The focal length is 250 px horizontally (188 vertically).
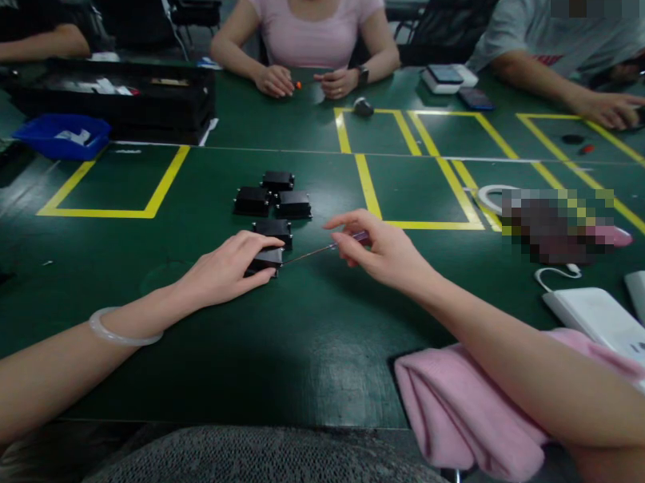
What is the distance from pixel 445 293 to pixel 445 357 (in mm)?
98

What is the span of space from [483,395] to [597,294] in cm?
24.3

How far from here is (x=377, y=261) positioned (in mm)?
252

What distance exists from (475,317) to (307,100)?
80.9 centimetres

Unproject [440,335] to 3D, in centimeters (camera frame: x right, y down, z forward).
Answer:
(13.7, 14.8, 30.3)

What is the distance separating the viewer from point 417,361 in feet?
0.83

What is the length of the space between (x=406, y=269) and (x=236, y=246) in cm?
18.4

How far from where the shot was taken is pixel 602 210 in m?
0.51

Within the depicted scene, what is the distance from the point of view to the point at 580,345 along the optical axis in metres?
0.28

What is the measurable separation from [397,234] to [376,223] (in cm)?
2.5

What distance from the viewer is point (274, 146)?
56.9cm

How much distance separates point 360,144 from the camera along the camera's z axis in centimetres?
60.6

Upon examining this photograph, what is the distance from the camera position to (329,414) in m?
0.24

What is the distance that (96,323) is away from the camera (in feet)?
0.66

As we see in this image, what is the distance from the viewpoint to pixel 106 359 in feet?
0.64

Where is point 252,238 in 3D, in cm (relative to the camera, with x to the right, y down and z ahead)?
(-8.3, -0.4, 29.3)

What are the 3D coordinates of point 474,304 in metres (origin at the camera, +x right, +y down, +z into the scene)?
(0.135, 0.076, 0.240)

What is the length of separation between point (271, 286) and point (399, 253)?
163 millimetres
